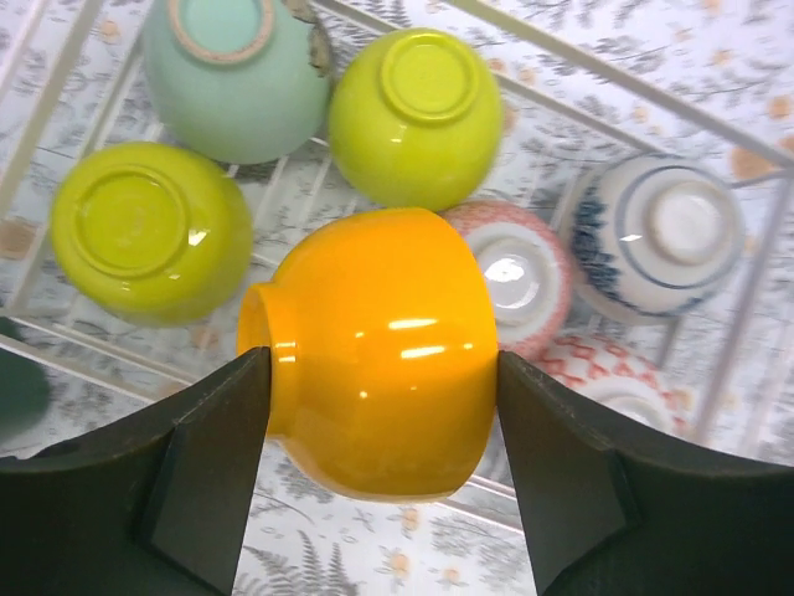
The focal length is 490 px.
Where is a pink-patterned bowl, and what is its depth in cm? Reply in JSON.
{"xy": [522, 260], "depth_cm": 27.5}
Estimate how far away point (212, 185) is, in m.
0.270
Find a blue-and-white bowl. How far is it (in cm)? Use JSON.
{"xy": [651, 226], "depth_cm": 28.0}
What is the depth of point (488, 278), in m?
0.270
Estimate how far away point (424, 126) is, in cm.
25.6
